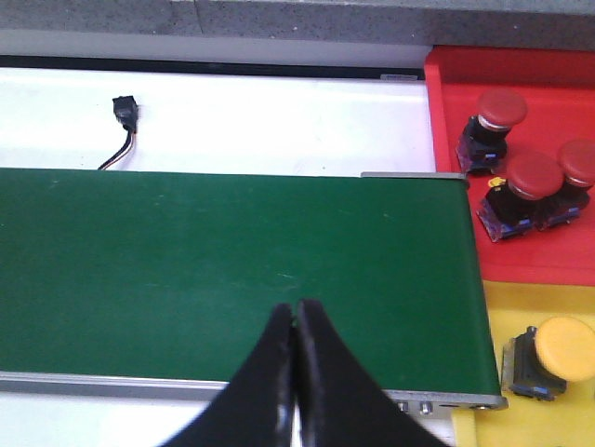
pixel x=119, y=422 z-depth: 0.321 metres
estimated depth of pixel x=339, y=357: 0.085 metres
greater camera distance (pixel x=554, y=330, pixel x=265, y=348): Pixel x=554, y=330
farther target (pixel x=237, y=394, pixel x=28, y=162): Pixel x=28, y=162
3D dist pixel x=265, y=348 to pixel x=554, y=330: 0.244 metres
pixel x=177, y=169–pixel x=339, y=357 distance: 0.372 metres
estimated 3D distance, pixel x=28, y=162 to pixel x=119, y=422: 0.262 metres
